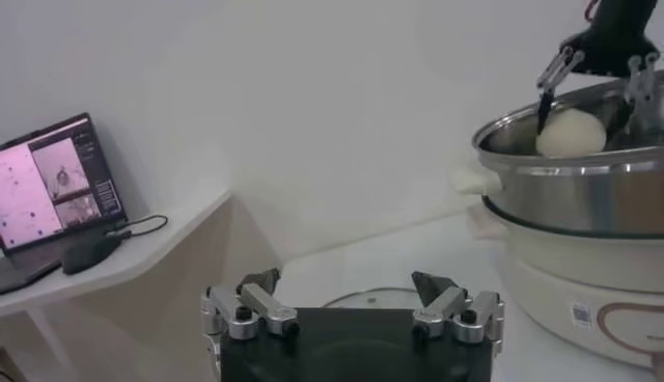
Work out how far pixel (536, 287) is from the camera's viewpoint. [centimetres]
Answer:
37.3 cm
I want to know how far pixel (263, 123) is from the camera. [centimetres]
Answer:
73.7 cm
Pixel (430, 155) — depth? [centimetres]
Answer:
71.8 cm
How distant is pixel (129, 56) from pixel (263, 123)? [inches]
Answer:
12.6 in
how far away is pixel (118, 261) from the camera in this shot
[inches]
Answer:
19.9 in
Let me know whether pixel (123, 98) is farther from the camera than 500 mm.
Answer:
yes
